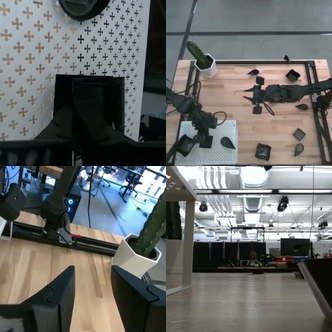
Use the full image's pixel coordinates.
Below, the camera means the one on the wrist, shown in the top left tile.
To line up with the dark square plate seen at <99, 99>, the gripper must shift right.
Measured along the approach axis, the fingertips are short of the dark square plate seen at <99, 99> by 2.1 cm.
